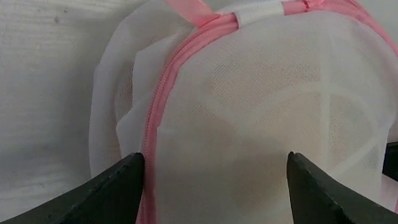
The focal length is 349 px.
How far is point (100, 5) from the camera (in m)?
0.190
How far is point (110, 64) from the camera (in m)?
0.195
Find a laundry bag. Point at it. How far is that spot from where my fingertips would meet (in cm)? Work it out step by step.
Where the fingertips would meet: at (220, 156), depth ≈ 14.8 cm
Laundry bag: at (260, 124), depth ≈ 15.0 cm
Forward = object depth - fingertip depth = 15.0 - 14.8 = 0.2 cm
Right of the fingertips ≈ 1.7 cm
Down from the fingertips ≈ -1.4 cm
Total distance = √(forward² + right² + down²) = √(0.2² + 1.7² + (-1.4)²) = 2.2 cm
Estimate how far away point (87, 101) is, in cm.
19.2
